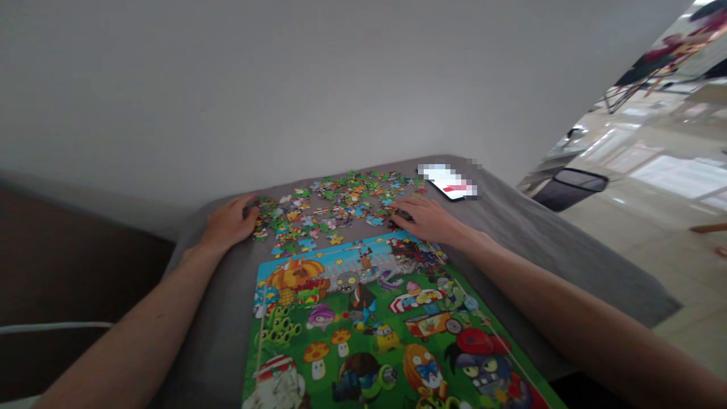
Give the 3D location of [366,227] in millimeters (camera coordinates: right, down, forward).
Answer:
(-5, 56, 349)

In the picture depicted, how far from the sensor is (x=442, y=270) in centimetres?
27.5

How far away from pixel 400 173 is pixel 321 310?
1.303ft

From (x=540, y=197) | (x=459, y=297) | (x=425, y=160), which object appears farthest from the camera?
(x=540, y=197)

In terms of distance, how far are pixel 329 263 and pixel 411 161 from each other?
1.286ft

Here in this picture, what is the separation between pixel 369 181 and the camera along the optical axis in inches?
17.76

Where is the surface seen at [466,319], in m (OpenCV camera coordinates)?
(0.120, 0.188, 0.226)

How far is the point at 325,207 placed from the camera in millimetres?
389

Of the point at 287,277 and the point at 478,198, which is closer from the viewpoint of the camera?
the point at 287,277

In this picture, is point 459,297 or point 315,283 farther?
point 315,283

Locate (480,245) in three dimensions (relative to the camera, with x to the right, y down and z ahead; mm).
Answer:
(145, 70, 238)

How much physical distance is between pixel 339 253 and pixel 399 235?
0.368 feet

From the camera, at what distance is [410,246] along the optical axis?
31.3 centimetres

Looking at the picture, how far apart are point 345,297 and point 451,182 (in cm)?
36.6

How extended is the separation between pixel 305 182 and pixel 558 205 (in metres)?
1.320

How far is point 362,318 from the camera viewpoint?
0.766ft

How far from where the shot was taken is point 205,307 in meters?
0.250

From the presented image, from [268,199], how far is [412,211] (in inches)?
12.58

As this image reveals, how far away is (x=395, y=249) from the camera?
0.310 metres

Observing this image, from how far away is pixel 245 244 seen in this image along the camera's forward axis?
0.329 metres

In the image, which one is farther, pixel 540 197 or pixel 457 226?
pixel 540 197

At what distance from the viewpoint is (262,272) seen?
0.287 meters

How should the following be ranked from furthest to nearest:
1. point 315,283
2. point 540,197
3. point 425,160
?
point 540,197 → point 425,160 → point 315,283
